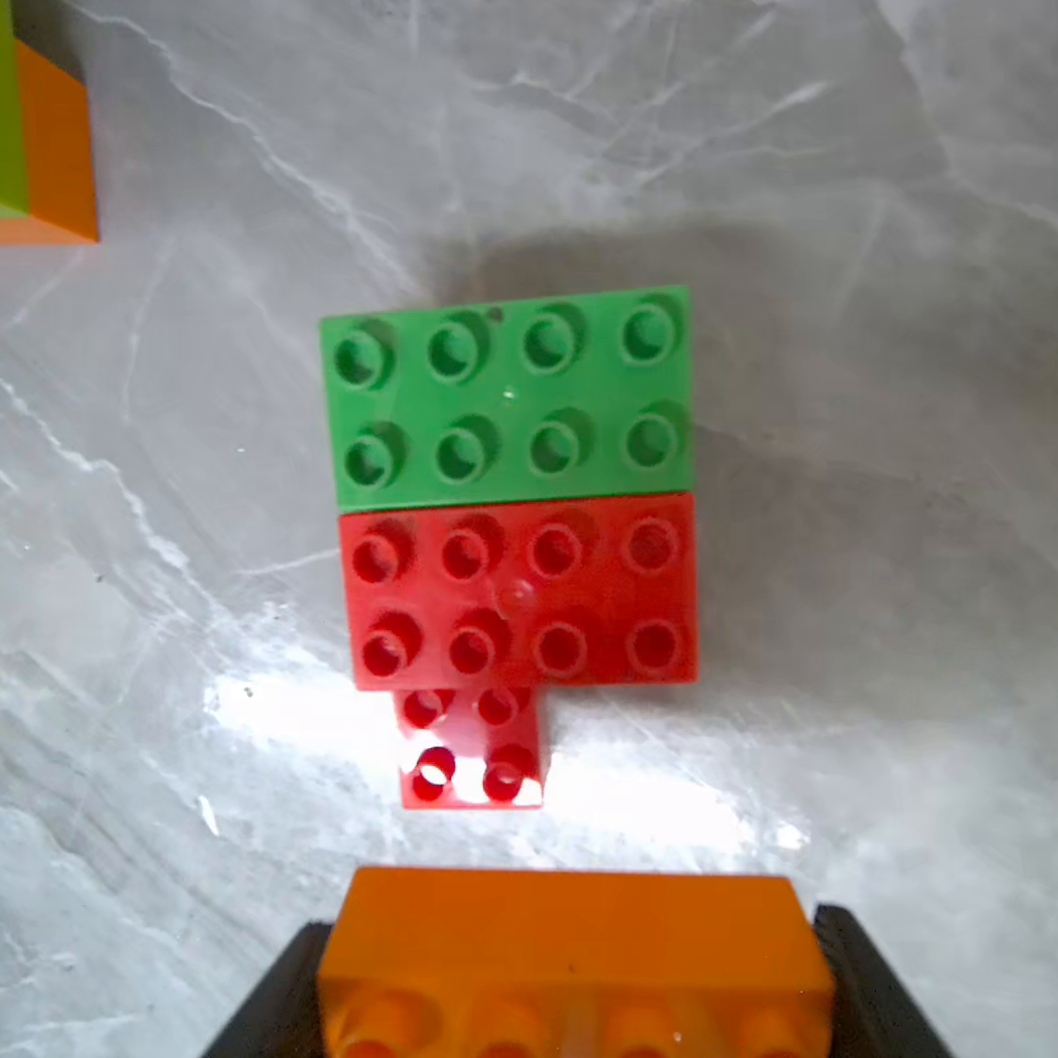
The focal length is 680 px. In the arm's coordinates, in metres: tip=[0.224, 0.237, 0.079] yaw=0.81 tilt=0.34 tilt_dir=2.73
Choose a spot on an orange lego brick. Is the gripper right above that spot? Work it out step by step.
Orange lego brick: pixel (607, 1013)
Spot straight below the gripper: (536, 963)
Gap right in the picture ≈ 0.010 m
Gap up in the picture ≈ 0.003 m
Picture right, in the arm's axes = (cos(yaw), sin(yaw)) = (cos(0.81), sin(0.81)) = (0.689, 0.724)
Picture up, in the arm's axes = (-sin(yaw), cos(yaw)) = (-0.724, 0.689)
Move = gap right × picture right + gap up × picture up = 0.010 × (0.689, 0.724) + 0.003 × (-0.724, 0.689) = (0.005, 0.009) m
Target = tip + move = (0.224, 0.237) + (0.005, 0.009) = (0.229, 0.246) m
Length of the move = √(0.005² + 0.009²) = 0.010 m
Lined up (within 0.02 m)? 0.010 < 0.02, so yes
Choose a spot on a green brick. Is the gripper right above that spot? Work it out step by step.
Green brick: pixel (512, 400)
Spot straight below the gripper: (536, 963)
Gap right in the picture ≈ -0.009 m
Gap up in the picture ≈ 0.074 m
Picture right, in the arm's axes = (cos(yaw), sin(yaw)) = (cos(0.81), sin(0.81)) = (0.689, 0.724)
Picture up, in the arm's axes = (-sin(yaw), cos(yaw)) = (-0.724, 0.689)
Move = gap right × picture right + gap up × picture up = -0.009 × (0.689, 0.724) + 0.074 × (-0.724, 0.689) = (-0.060, 0.044) m
Target = tip + move = (0.224, 0.237) + (-0.060, 0.044) = (0.164, 0.281) m
Length of the move = √((-0.060)² + 0.044²) = 0.074 m
Lined up (within 0.02 m)? 0.074 ≥ 0.02, so no
